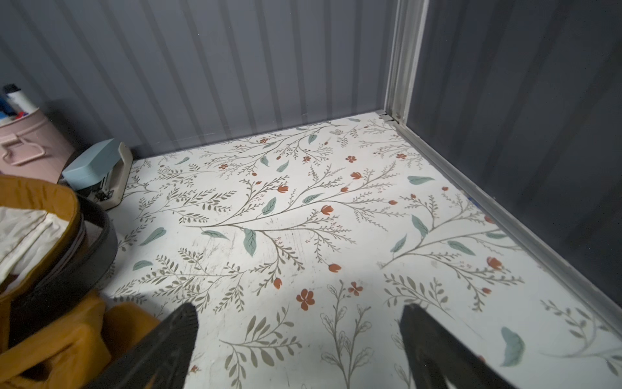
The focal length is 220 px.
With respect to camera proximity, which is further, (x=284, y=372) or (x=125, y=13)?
(x=125, y=13)

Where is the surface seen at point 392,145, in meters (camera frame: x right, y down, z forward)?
(0.149, -0.069, 0.354)

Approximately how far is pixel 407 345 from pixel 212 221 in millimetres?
248

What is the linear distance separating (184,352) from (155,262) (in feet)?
0.69

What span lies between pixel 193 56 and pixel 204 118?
10.3 centimetres

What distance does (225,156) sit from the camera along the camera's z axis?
0.39m

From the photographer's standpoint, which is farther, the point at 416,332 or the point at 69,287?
the point at 69,287

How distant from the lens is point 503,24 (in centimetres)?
26.1

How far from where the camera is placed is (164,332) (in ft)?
0.23

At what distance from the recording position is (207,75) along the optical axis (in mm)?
397

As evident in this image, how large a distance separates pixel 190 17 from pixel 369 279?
1.432ft

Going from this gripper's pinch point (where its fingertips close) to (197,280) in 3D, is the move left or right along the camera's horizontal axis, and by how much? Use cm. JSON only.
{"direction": "left", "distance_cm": 10.7}

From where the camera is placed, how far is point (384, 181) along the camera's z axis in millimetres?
296

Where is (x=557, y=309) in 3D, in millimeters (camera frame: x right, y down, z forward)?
(198, 86, 168)

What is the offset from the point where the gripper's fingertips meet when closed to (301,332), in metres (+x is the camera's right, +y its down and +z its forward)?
(0.000, 0.057, 0.083)

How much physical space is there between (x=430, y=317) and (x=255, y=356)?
0.14 metres

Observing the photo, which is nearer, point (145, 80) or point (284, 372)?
point (284, 372)

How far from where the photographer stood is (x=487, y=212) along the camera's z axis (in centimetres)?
24.0

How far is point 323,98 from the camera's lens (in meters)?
0.46

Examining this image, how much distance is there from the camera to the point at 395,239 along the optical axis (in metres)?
0.23

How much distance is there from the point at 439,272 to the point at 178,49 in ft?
1.56

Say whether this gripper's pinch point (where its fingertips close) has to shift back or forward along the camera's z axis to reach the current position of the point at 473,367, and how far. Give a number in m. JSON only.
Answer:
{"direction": "back", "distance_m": 0.034}

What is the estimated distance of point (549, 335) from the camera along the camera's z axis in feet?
0.52

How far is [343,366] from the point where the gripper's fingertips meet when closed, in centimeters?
9.9

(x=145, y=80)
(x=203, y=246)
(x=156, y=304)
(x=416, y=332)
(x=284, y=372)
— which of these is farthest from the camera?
(x=145, y=80)

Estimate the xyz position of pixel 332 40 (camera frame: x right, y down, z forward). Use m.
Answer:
(0.058, -0.256, 0.396)

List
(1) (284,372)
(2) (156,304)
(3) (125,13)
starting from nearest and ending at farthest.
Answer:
(1) (284,372), (2) (156,304), (3) (125,13)
